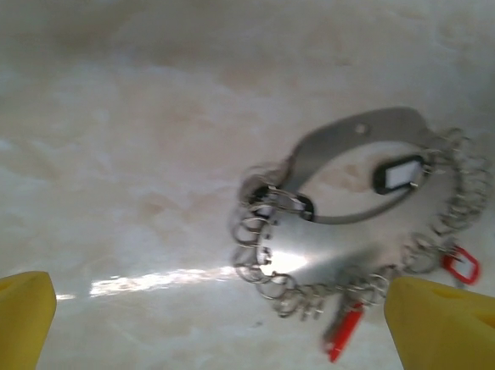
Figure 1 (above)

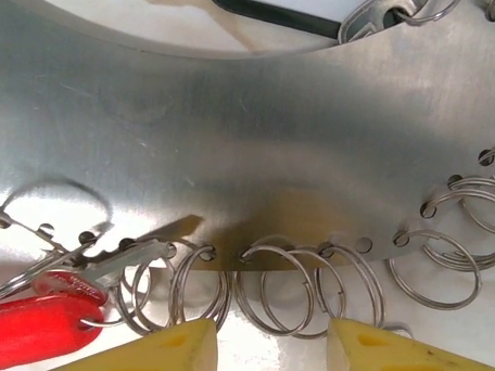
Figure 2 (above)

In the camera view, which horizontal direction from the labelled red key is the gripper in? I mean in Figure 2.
right
